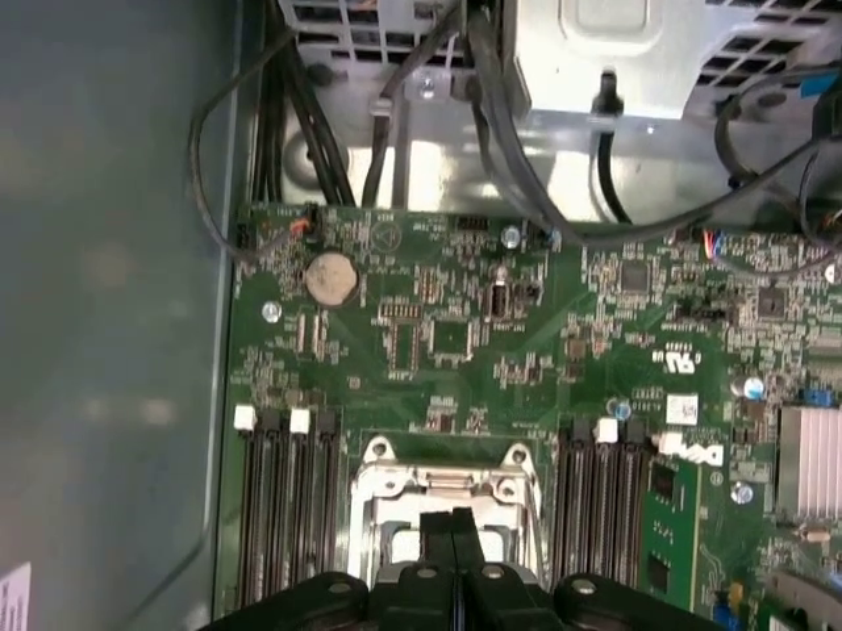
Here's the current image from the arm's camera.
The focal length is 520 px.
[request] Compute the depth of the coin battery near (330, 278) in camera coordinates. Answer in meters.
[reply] roughly 0.204 meters
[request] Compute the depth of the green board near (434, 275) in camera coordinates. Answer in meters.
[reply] roughly 0.211 meters
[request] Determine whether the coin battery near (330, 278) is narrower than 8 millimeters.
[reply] no
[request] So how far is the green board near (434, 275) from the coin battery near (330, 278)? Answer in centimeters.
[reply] roughly 4.1 centimeters
